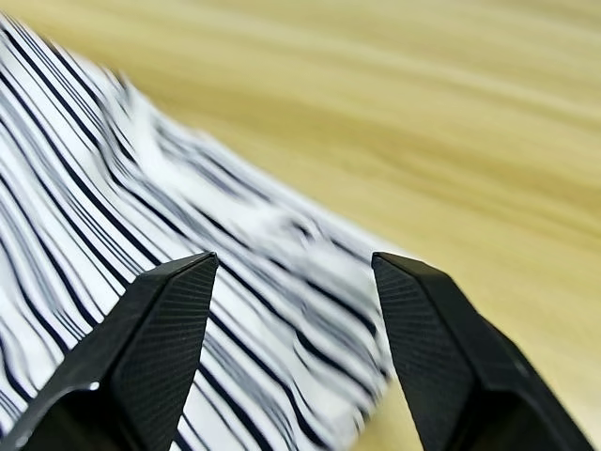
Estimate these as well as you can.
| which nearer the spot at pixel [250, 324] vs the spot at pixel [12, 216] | the spot at pixel [250, 324] |
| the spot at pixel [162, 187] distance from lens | 18.8 centimetres |
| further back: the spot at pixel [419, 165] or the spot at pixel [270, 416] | the spot at pixel [419, 165] |
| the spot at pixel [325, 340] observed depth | 13.6 centimetres |
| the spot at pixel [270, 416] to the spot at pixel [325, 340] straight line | 3.9 centimetres |
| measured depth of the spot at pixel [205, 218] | 17.6 centimetres |
